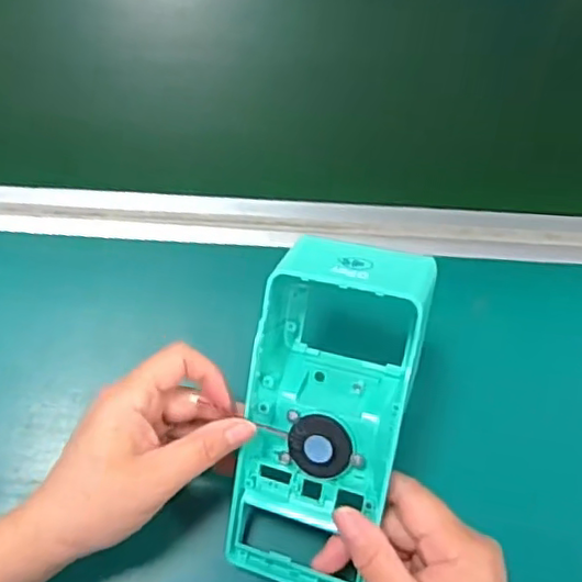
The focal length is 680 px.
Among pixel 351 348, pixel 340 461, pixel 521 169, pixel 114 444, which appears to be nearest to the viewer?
pixel 114 444

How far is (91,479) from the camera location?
1.065ft

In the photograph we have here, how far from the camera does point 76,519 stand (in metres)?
0.32

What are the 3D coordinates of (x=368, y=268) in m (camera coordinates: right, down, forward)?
(0.039, -0.011, 0.353)

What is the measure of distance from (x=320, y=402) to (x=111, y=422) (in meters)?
0.11

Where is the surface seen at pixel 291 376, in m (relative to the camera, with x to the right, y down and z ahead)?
(0.000, 0.048, 0.385)

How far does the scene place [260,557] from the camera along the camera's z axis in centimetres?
38.0

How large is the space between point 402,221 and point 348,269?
6.37 inches

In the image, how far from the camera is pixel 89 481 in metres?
0.32

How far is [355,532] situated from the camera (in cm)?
34.4

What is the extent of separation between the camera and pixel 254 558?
38.1 cm

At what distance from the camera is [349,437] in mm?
365

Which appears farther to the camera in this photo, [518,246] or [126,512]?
[518,246]

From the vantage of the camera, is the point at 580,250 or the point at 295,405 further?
the point at 580,250

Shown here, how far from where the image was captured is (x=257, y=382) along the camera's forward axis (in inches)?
14.35

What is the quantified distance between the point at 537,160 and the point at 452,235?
842 millimetres

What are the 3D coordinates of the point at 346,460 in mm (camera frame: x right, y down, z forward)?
(29, 90, 363)

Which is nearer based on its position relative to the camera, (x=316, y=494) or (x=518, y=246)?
(x=316, y=494)

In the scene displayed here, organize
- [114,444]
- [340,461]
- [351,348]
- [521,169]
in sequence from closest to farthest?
[114,444]
[340,461]
[351,348]
[521,169]

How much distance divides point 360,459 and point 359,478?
13 millimetres

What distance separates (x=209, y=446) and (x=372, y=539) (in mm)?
93

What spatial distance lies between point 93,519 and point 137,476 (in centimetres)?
3.0

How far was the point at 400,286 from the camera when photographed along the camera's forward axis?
34.3 cm
